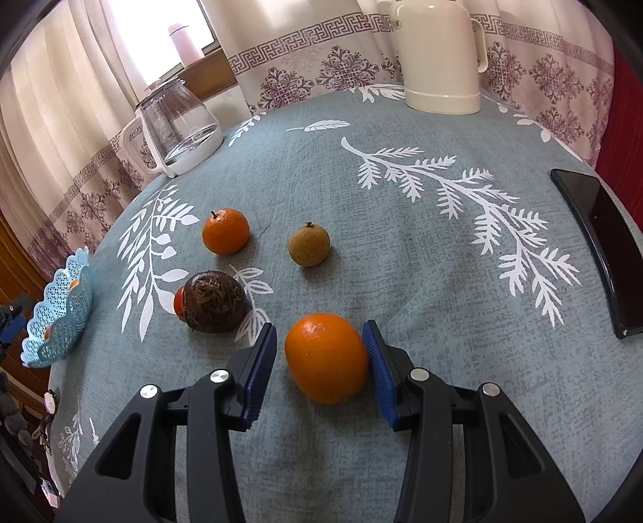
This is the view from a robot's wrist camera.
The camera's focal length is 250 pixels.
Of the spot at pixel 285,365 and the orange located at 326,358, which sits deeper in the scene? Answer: spot at pixel 285,365
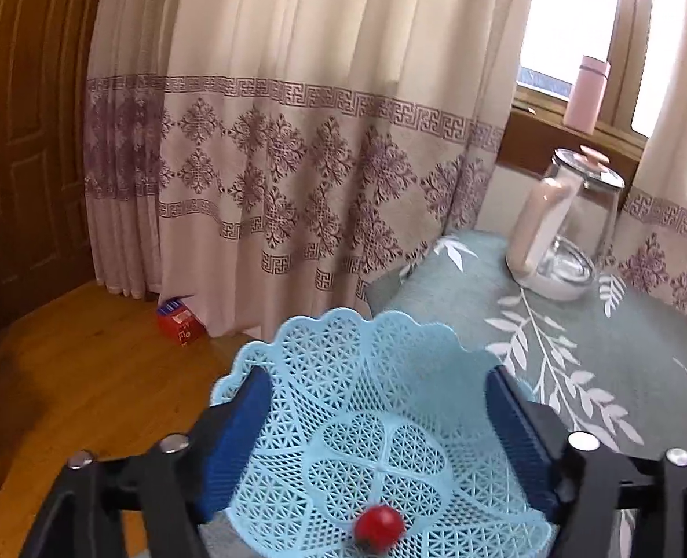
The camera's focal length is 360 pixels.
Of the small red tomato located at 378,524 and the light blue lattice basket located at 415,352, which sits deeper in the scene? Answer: light blue lattice basket
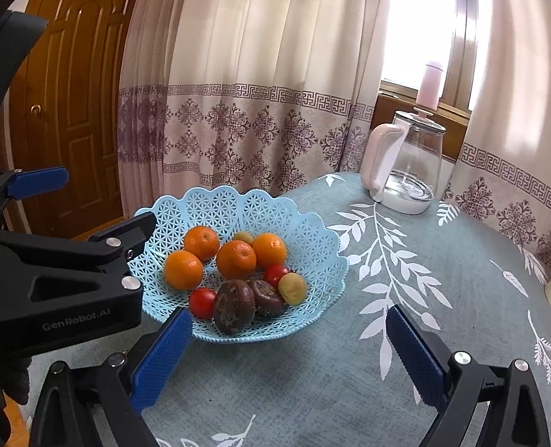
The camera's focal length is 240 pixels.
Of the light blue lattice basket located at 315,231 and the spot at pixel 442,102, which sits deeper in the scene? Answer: spot at pixel 442,102
